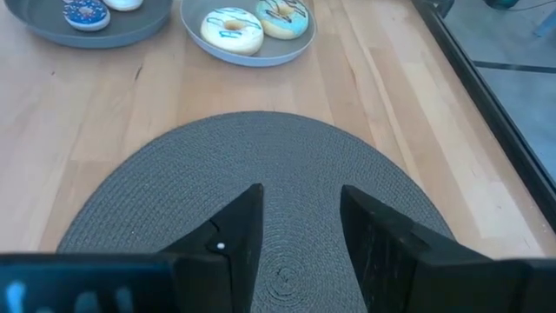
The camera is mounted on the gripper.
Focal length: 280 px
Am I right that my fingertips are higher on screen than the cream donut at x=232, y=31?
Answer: no
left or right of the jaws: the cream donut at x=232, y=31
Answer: left
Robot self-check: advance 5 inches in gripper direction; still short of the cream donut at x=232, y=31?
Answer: yes
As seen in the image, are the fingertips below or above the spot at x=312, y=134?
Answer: below
